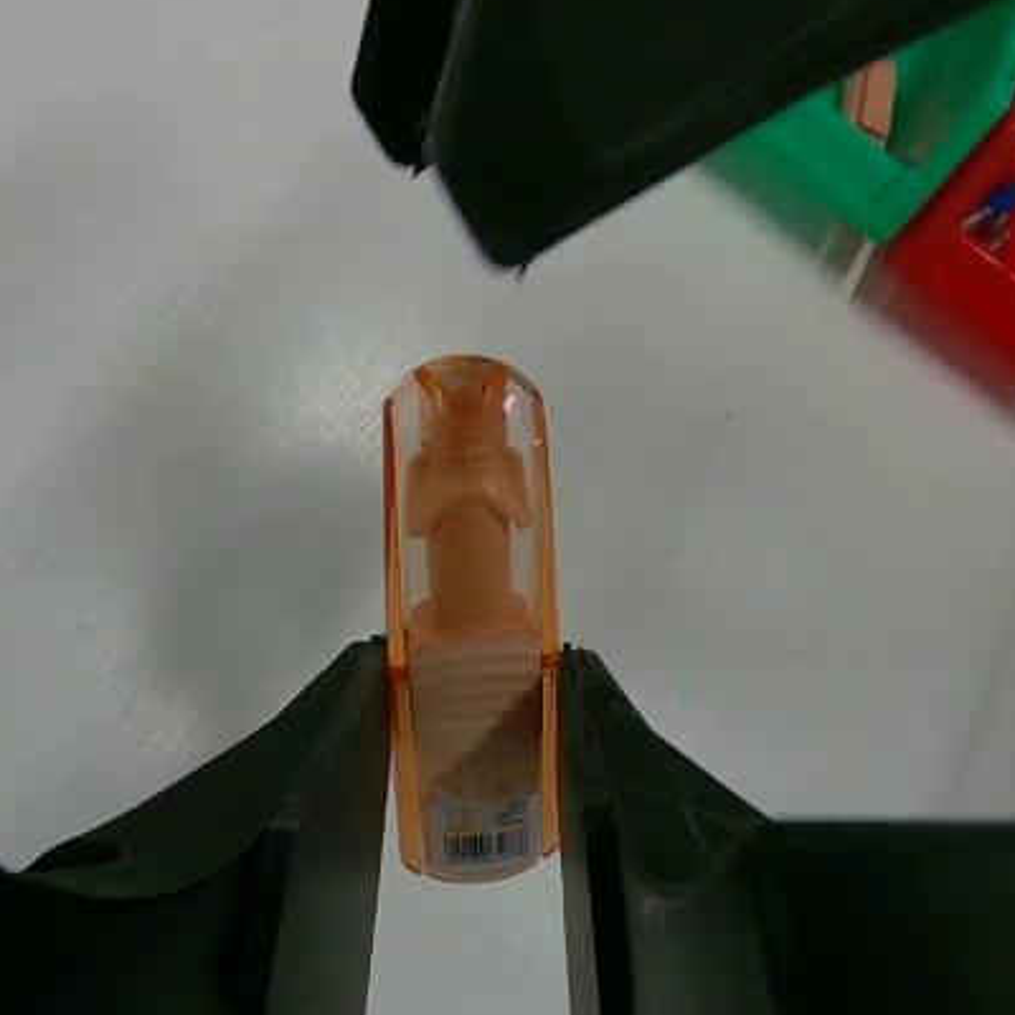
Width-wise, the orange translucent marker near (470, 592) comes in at 0.023 meters.
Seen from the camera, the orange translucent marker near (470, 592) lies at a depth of 0.133 meters.
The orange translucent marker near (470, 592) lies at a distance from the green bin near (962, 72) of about 0.405 meters.
